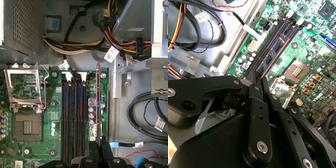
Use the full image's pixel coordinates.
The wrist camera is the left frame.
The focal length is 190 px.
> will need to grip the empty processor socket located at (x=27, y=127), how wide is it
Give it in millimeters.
40
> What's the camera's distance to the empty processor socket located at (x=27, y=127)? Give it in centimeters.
28
